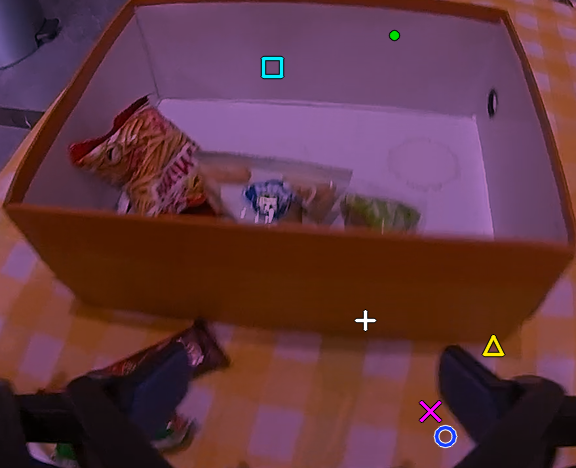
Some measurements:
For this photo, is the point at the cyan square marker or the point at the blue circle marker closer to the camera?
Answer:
point at the blue circle marker
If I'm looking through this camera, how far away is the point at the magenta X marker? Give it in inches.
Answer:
10.7
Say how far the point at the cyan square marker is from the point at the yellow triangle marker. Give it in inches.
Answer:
10.8
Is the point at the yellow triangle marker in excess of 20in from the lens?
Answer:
no
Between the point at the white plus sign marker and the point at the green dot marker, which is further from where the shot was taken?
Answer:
point at the green dot marker
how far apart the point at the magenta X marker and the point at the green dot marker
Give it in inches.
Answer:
10.6
